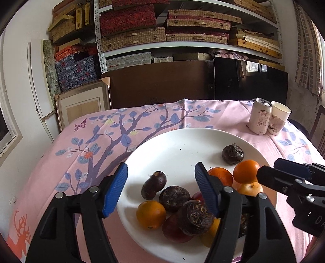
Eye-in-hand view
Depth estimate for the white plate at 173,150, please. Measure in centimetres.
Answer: 26.0 cm.
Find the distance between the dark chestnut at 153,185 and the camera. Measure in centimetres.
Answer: 15.6 cm.
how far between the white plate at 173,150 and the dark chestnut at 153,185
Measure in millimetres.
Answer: 114 mm.
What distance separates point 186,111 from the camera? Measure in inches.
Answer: 16.1 in.
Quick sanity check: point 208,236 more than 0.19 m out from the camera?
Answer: No.
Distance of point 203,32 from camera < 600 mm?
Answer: No.
